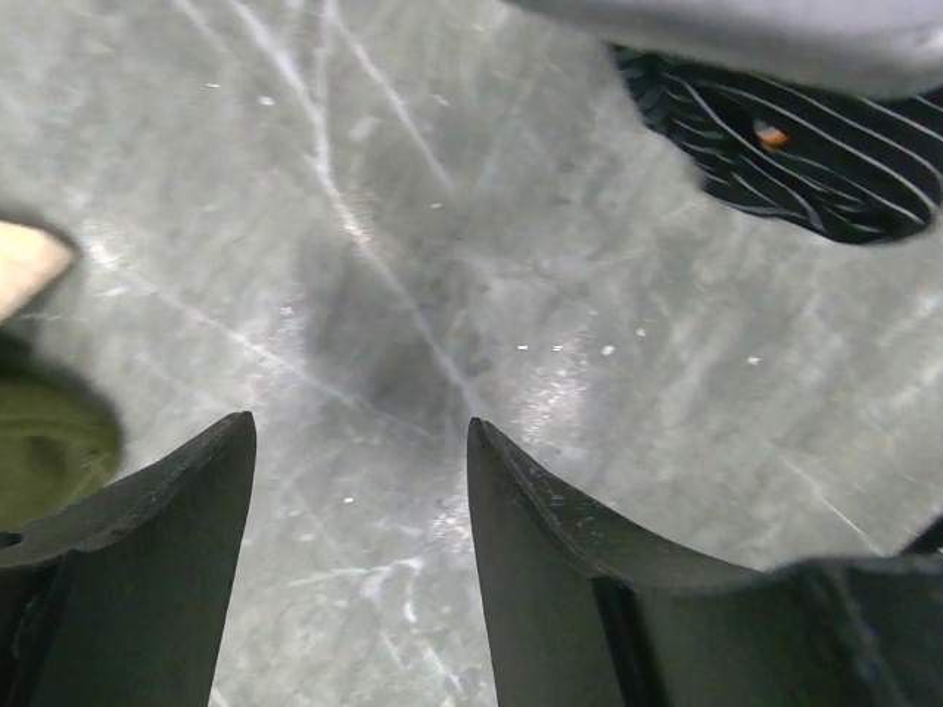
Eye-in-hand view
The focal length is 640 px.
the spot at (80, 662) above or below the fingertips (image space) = below
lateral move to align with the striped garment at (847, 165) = right by 10.8 centimetres
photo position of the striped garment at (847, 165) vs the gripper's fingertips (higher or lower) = higher
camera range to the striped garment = 13.9 centimetres
